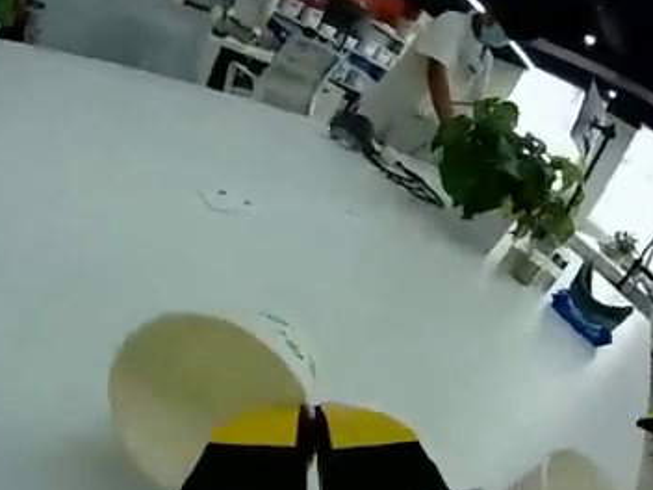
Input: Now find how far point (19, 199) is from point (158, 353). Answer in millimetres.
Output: 286 millimetres.
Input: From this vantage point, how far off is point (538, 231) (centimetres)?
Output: 77 centimetres.
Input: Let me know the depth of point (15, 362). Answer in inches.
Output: 7 inches.
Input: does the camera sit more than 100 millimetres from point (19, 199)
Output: Yes.
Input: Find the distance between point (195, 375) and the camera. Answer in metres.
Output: 0.11 metres.
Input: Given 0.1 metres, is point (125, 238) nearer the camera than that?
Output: No.
